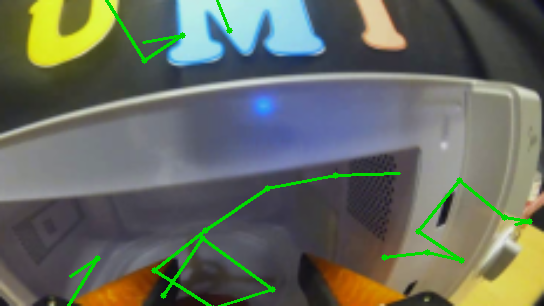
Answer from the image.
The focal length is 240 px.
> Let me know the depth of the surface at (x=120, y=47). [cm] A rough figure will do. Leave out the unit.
38
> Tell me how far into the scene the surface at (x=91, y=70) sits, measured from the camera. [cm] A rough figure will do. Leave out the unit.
37
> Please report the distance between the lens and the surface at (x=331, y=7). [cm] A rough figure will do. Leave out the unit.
48
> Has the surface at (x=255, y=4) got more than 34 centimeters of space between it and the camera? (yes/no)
Yes.
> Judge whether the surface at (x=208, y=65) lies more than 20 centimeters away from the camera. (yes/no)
Yes.
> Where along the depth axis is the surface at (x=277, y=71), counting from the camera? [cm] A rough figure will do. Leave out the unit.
47
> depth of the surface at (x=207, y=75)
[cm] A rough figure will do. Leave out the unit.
44
